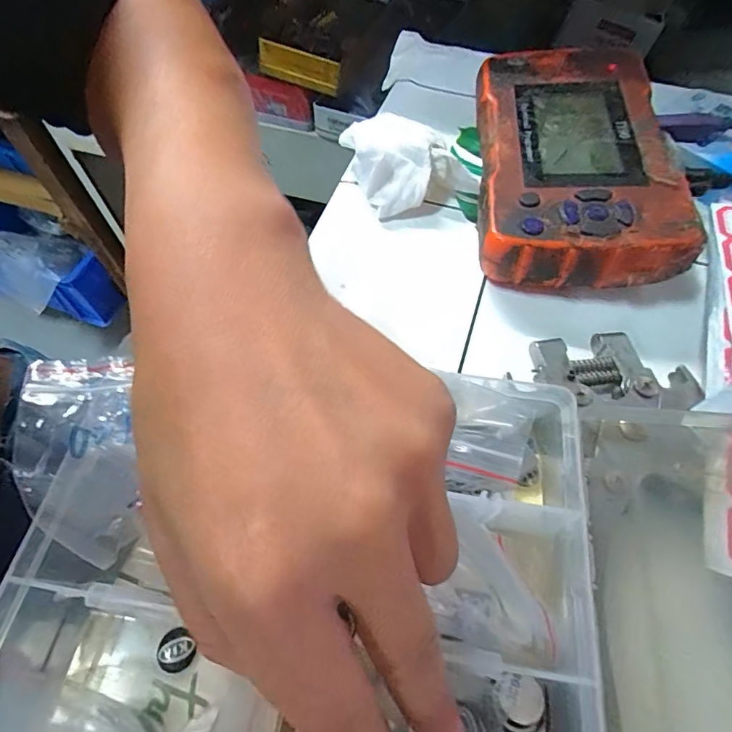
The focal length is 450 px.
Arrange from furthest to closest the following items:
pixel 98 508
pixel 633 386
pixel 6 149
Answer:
pixel 6 149, pixel 633 386, pixel 98 508

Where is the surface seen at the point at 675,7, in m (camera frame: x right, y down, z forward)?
(0.347, -0.402, 0.510)

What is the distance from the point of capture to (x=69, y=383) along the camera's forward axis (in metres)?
0.151

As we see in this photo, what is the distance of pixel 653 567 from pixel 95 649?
0.197 meters

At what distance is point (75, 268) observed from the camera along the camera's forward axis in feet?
2.838

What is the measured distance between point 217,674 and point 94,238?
867 millimetres

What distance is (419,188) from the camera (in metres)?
0.254

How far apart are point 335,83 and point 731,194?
384mm

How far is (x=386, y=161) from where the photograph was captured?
254mm

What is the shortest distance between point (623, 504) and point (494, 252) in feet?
0.398

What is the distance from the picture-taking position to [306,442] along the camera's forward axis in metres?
0.091

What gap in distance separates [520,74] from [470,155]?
0.051 metres

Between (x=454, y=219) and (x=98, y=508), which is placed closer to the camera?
(x=98, y=508)

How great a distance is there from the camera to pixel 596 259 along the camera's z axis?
20.9 cm

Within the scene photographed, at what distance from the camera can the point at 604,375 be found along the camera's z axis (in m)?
0.203

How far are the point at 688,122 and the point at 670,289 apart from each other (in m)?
0.102

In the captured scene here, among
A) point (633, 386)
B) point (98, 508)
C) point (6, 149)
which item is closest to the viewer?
point (98, 508)

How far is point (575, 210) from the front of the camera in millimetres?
213

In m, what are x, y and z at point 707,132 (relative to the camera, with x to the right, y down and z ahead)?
(0.195, -0.133, 0.259)

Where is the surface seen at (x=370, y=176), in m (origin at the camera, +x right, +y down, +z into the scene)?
(0.003, -0.106, 0.254)

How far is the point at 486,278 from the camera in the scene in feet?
0.789

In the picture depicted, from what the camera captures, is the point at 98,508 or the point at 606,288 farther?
the point at 606,288
